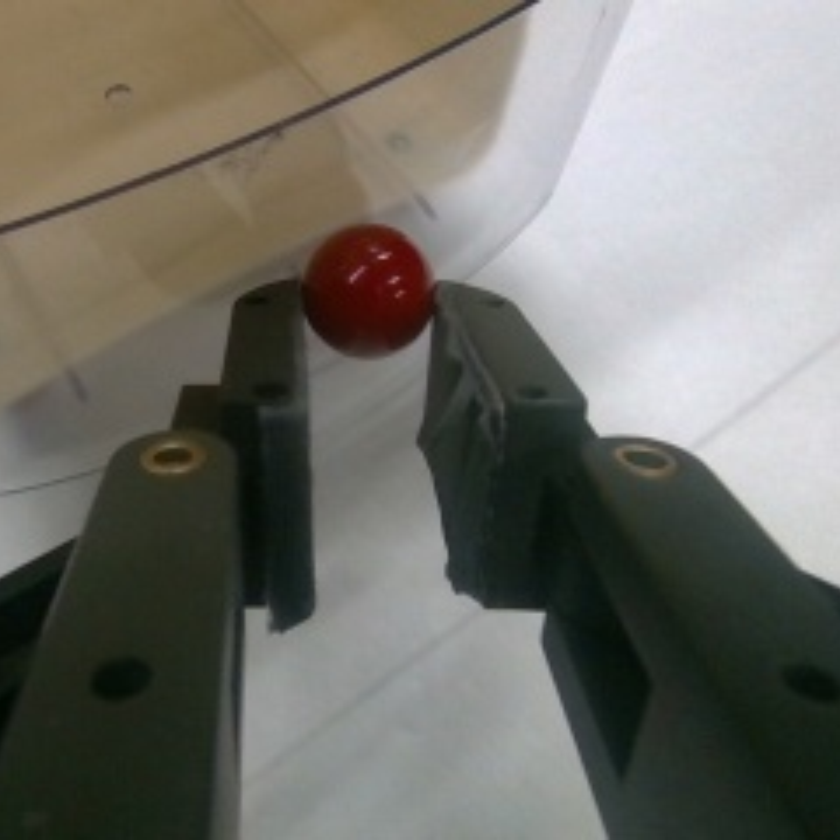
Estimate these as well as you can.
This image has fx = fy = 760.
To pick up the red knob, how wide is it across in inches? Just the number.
0.8
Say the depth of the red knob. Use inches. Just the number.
4.6
